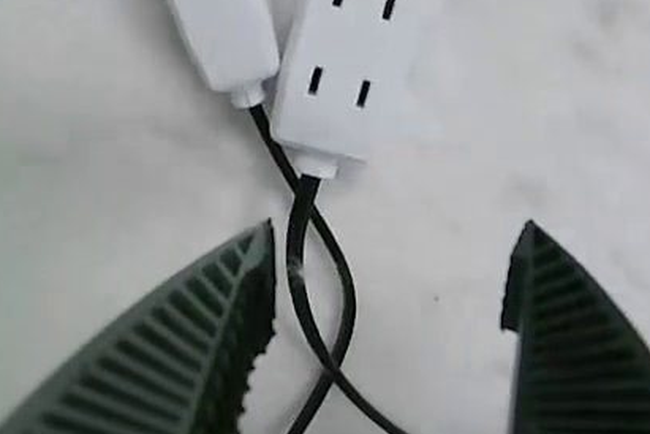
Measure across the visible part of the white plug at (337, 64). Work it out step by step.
Real span ≈ 3.2 cm
Edges: (285, 54), (406, 79)
Span in the image = √((406 - 285)² + (79 - 54)²) = 124 px
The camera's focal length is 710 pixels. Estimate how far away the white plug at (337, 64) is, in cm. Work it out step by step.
Depth = focal length × real span / span in the image = 710 × 3.2 / 124 = 18.3 cm
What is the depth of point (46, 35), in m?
0.199
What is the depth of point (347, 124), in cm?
18.6
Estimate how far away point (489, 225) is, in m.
0.207
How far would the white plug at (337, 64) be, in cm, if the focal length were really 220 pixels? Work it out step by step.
Depth = focal length × real span / span in the image = 220 × 3.2 / 124 = 5.7 cm
